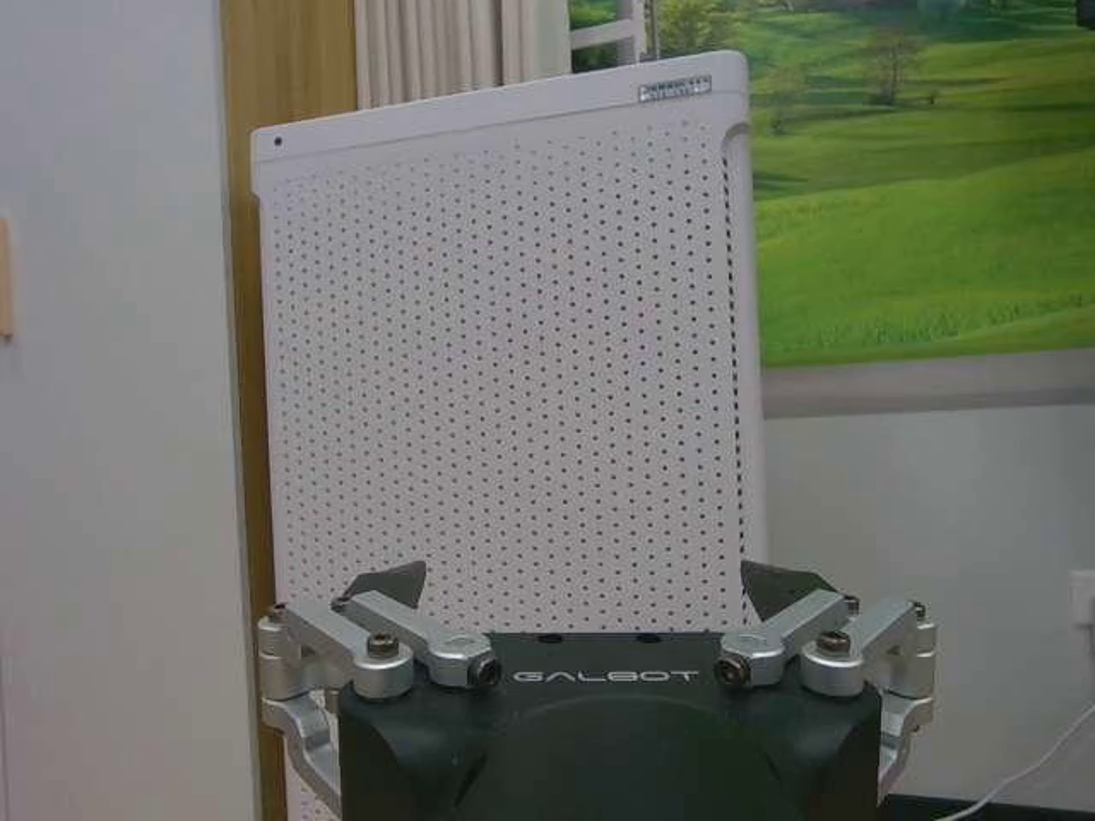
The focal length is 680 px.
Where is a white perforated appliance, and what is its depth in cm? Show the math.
Location: (510, 283)
Edge pixels: (267, 360), (757, 339)
Apparent size = √((757 - 267)² + (360 - 339)²) = 490 px
Real size ≈ 53.4 cm
Distance from the camera = focal length × real size / apparent size = 680 × 53.4 / 490 = 74.1 cm
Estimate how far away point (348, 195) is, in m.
0.731
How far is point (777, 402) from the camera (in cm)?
111.6
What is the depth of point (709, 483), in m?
0.644
